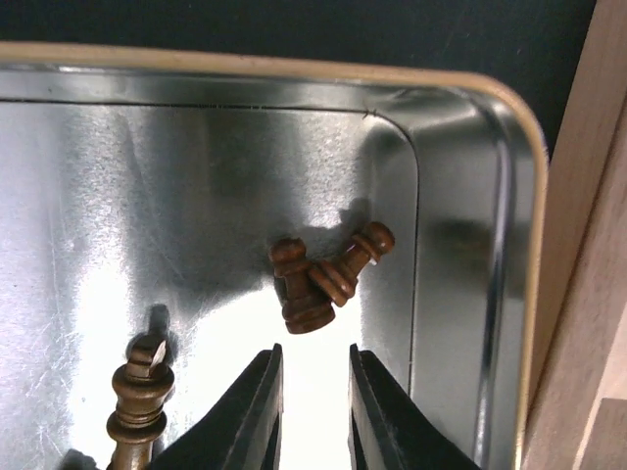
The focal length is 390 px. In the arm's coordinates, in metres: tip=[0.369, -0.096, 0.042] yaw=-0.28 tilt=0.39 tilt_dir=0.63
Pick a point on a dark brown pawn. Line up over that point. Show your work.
Dark brown pawn: pixel (336, 274)
Where the gripper would land: (302, 341)
Offset right in the picture: about 0.010 m
Offset up in the picture: about 0.020 m
Picture right, in the arm's axes = (cos(yaw), sin(yaw)) = (cos(-0.28), sin(-0.28)) = (0.961, -0.276)
Picture up, in the arm's axes = (-sin(yaw), cos(yaw)) = (0.276, 0.961)
Move = offset right * picture right + offset up * picture up = 0.010 * (0.961, -0.276) + 0.020 * (0.276, 0.961) = (0.015, 0.016) m
Target = tip + move = (0.369, -0.096) + (0.015, 0.016) = (0.384, -0.080) m
Distance to move = sqrt(0.015^2 + 0.016^2) = 0.022 m
Lined up already (within 0.02 m)? 0.022 >= 0.02, so no
